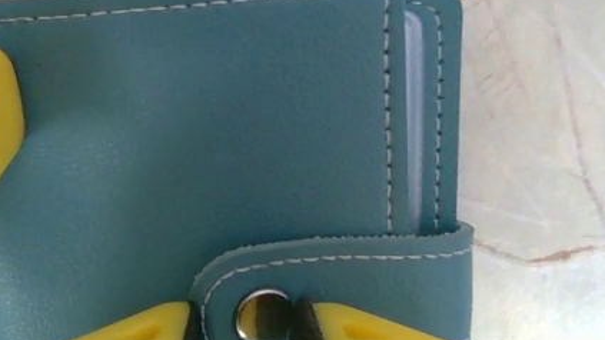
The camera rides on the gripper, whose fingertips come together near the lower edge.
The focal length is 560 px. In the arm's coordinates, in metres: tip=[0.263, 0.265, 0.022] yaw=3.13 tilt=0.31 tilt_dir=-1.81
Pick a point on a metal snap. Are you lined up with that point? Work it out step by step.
Metal snap: at (262, 317)
Spot straight below the gripper: (252, 332)
Offset right in the picture ≈ 0.001 m
Offset up in the picture ≈ 0.004 m
Picture right, in the arm's axes = (cos(yaw), sin(yaw)) = (cos(3.13), sin(3.13)) = (-1.000, 0.012)
Picture up, in the arm's axes = (-sin(yaw), cos(yaw)) = (-0.012, -1.000)
Move = offset right × picture right + offset up × picture up = 0.001 × (-1.000, 0.012) + 0.004 × (-0.012, -1.000) = (-0.001, -0.004) m
Goal = tip + move = (0.263, 0.265) + (-0.001, -0.004) = (0.262, 0.261) m
Distance to move = √((-0.001)² + (-0.004)²) = 0.004 m
Lined up (within 0.02 m)? 0.004 < 0.02, so yes
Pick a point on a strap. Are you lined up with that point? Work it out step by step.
Strap: at (338, 277)
Spot straight below the gripper: (252, 332)
Offset right in the picture ≈ 0.013 m
Offset up in the picture ≈ 0.010 m
Picture right, in the arm's axes = (cos(yaw), sin(yaw)) = (cos(3.13), sin(3.13)) = (-1.000, 0.012)
Picture up, in the arm's axes = (-sin(yaw), cos(yaw)) = (-0.012, -1.000)
Move = offset right × picture right + offset up × picture up = 0.013 × (-1.000, 0.012) + 0.010 × (-0.012, -1.000) = (-0.013, -0.010) m
Goal = tip + move = (0.263, 0.265) + (-0.013, -0.010) = (0.250, 0.255) m
Distance to move = √((-0.013)² + (-0.010)²) = 0.016 m
Lined up (within 0.02 m)? 0.016 < 0.02, so yes
